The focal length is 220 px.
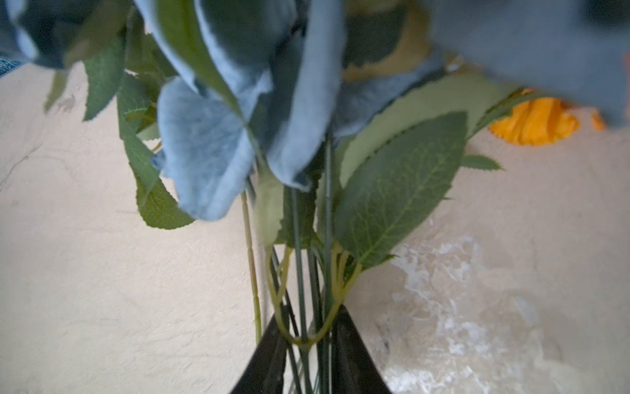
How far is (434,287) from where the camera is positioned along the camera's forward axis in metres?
0.110

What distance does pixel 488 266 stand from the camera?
0.351 feet

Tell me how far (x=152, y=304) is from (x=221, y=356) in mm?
60

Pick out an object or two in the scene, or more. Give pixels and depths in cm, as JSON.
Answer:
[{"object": "orange bloom", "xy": [535, 120], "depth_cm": 10.2}]

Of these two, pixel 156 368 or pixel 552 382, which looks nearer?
pixel 552 382

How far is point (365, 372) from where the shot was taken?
0.062 metres

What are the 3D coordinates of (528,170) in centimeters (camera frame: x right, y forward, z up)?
(10.7, 11.0, 1.1)

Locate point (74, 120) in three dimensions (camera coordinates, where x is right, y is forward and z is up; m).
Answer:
(-0.211, 0.198, 0.062)

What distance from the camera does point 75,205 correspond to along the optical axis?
0.179 meters

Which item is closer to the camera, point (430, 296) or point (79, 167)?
point (430, 296)

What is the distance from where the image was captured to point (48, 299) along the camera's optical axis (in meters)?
0.169

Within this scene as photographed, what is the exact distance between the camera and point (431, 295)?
11.0 centimetres

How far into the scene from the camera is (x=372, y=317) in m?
0.115

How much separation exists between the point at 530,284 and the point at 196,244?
0.598ft

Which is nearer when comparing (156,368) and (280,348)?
(280,348)

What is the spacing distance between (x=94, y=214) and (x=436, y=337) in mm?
244

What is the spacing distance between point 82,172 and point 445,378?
0.283 m

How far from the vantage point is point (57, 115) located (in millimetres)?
205
